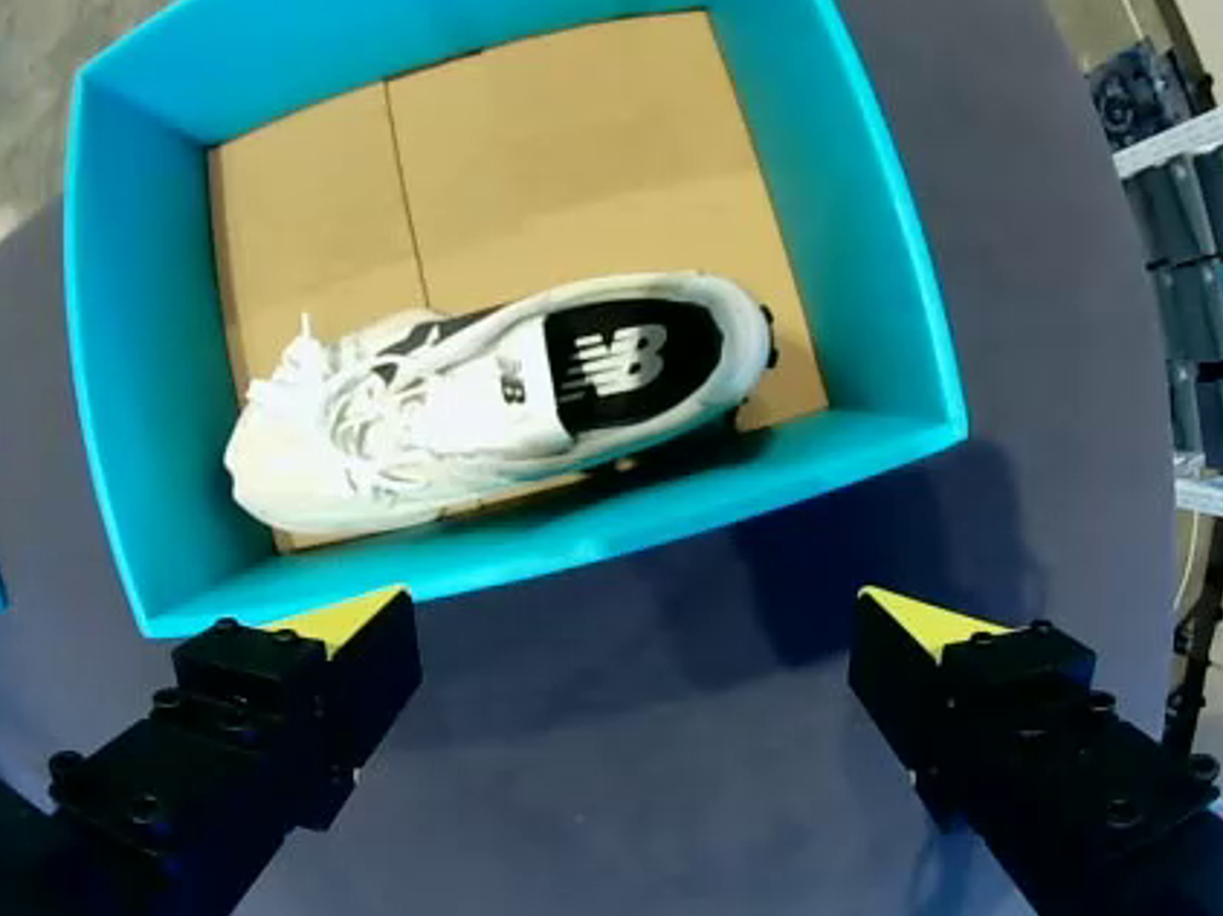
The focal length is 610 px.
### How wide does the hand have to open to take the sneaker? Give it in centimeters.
7.0 centimetres

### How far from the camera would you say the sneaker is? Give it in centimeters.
24.2 centimetres

